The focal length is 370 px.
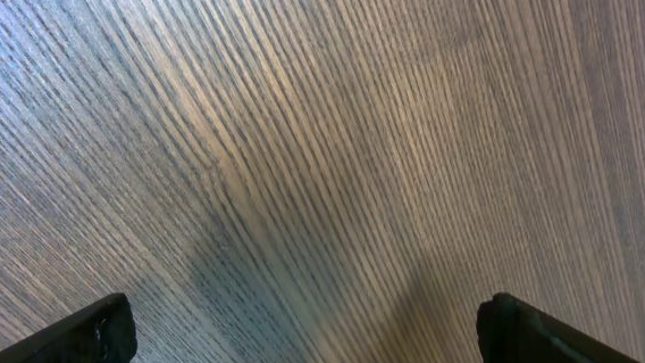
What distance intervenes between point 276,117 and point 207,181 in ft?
0.09

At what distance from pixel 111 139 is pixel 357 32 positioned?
0.249 feet

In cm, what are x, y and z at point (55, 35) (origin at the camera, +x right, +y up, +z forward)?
(-6.7, 3.6, 9.0)

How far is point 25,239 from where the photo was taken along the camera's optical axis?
0.335ft

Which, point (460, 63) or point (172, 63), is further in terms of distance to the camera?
point (460, 63)

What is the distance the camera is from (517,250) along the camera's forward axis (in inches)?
5.91

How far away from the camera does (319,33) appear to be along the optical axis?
106 millimetres

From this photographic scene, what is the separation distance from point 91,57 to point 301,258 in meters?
0.09

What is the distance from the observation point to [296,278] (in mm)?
128

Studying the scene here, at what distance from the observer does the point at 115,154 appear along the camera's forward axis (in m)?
0.10

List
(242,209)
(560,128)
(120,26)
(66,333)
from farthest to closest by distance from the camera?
(560,128) > (242,209) > (120,26) > (66,333)

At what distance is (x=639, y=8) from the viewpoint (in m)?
0.13

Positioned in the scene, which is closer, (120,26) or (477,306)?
(120,26)

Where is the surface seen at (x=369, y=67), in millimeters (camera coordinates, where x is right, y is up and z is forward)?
(14, 34, 112)

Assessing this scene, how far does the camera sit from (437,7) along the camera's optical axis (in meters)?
0.11

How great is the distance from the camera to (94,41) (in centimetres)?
9.2

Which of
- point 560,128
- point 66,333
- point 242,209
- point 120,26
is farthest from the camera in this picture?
point 560,128

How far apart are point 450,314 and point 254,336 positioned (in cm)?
7.9

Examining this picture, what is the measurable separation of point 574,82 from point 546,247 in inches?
2.60

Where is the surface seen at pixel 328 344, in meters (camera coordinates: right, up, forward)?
(0.002, -0.062, 0.140)

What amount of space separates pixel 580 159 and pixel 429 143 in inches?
2.63

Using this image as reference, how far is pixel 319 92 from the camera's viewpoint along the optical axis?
4.36 inches

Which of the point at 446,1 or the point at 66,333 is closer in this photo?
the point at 66,333
